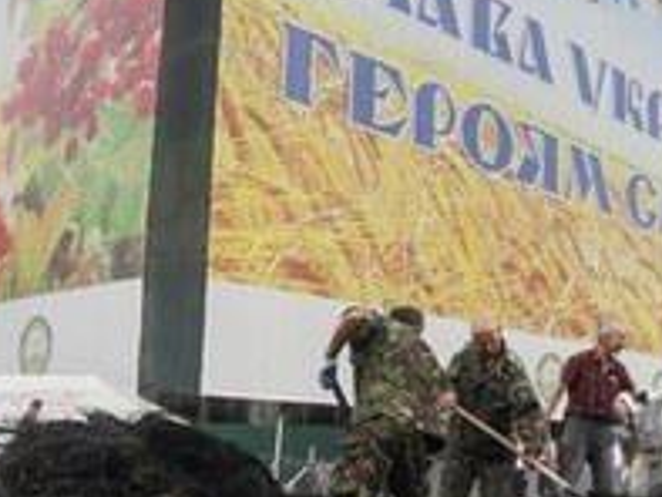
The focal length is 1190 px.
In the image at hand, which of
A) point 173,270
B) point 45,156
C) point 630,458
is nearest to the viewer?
point 630,458

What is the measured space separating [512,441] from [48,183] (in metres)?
23.6

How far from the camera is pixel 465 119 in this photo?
3134 centimetres

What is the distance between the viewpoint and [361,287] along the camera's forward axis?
27.4 meters

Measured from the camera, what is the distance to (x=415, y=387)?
6.45 metres

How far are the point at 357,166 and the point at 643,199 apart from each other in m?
13.7

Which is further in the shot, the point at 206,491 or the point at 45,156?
the point at 45,156

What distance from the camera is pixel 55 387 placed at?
14.4 m

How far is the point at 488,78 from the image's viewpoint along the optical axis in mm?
32413

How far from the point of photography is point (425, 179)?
29.7 meters

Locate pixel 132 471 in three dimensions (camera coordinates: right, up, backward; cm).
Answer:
(-89, -104, -591)

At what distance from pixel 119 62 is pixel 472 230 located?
9.43 m

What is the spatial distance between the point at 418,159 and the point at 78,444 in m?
24.1

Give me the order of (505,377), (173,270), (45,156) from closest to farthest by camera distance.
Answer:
(505,377)
(173,270)
(45,156)

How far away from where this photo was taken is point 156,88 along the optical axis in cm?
2612

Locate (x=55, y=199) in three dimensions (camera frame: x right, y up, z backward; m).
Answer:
(-6.07, 1.13, -29.25)

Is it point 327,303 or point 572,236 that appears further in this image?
point 572,236

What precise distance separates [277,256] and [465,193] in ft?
22.1

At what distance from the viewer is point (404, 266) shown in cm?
2869

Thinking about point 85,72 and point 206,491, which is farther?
point 85,72

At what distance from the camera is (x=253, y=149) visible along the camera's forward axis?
26044 mm

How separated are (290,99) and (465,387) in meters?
20.1

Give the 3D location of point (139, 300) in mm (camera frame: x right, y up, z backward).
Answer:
(-3716, -1051, -25582)
